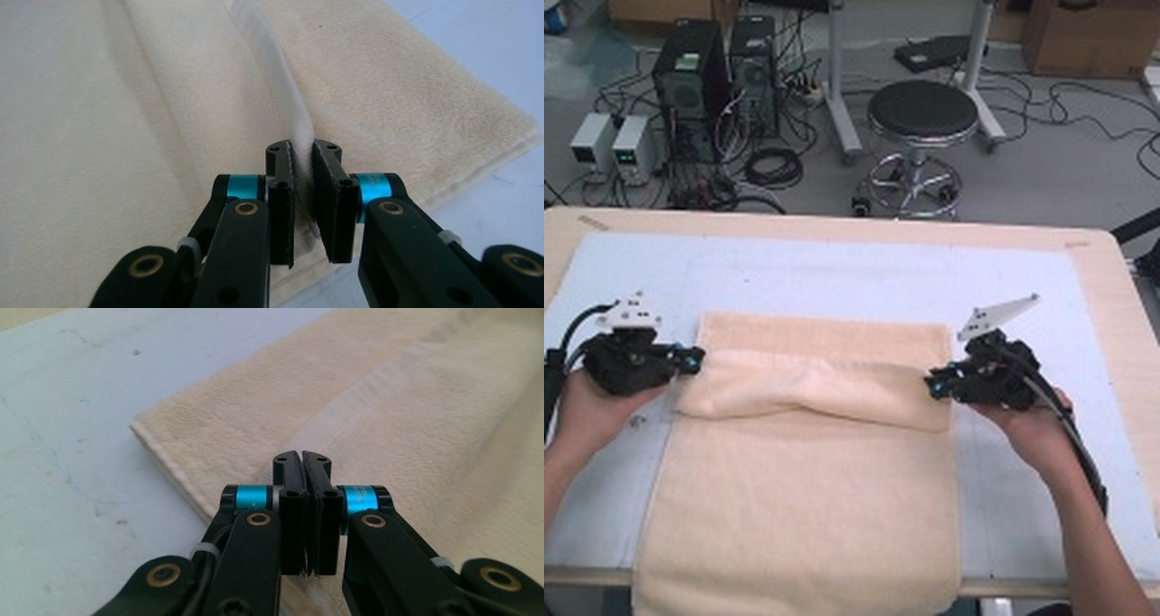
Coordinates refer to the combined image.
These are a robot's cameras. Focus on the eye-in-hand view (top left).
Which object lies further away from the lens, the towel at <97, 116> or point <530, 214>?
the towel at <97, 116>

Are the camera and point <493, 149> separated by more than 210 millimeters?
no

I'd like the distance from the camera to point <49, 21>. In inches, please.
9.6 inches

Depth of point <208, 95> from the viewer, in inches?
6.9 inches

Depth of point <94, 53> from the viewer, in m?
0.219 meters

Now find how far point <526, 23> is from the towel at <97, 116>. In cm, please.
30.1 centimeters

